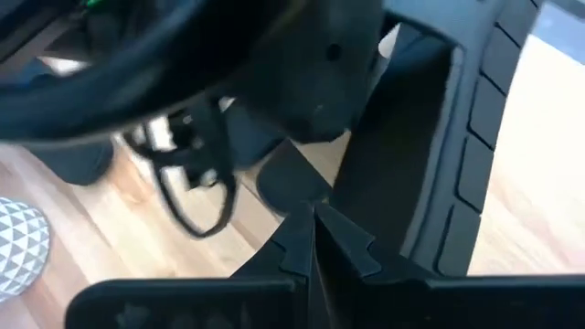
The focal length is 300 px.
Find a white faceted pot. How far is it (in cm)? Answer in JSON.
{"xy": [23, 223], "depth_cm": 35.9}
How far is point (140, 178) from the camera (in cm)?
39.9
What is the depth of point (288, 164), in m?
0.352
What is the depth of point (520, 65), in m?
0.376
